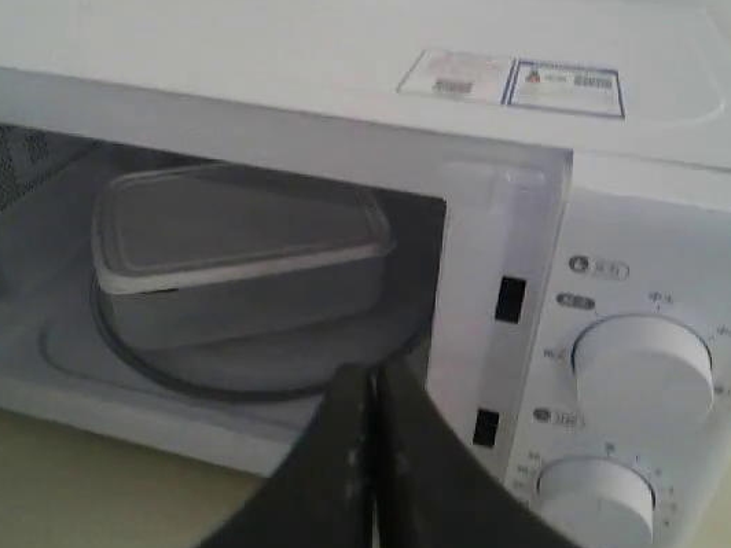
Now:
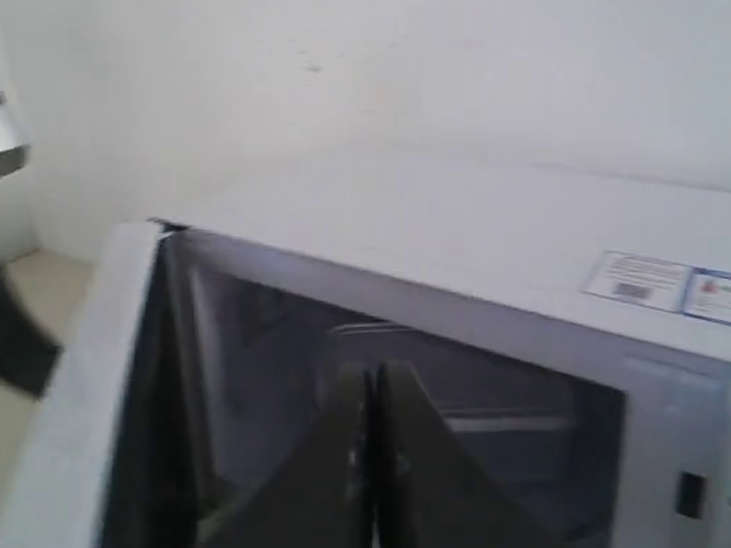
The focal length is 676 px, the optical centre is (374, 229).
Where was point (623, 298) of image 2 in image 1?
[443, 94]
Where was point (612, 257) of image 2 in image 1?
[427, 55]
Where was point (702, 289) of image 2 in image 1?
[526, 79]
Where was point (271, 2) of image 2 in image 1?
out of view
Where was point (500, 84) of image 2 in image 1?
out of view
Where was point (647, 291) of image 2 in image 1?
[469, 85]
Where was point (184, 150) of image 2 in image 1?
out of view
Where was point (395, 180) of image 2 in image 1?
out of view
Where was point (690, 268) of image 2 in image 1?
[511, 59]
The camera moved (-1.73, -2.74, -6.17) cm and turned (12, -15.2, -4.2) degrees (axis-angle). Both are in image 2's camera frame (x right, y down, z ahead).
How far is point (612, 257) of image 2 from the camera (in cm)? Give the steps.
Match in image 1: (427, 55)
Lens distortion: small
Corrected for the turn = (427, 55) rotated by (-12, 15.2, 4.2) degrees = (620, 206)
Parallax in y = 206 - 257 = -51 px
Pixels from centre = 206 - 229 = -23 px
Depth = (focal length * move down - pixels from centre * move ahead) / parallax = (676 * (-2.74) - (-23) * (-6.17)) / (-51) = (-1852.24 - 141.91) / (-51) = -1994.15 / (-51) = 39.1 cm
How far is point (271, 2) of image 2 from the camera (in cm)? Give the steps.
Match in image 1: out of view, so can't triangulate
Estimated depth ~ 69.3 cm
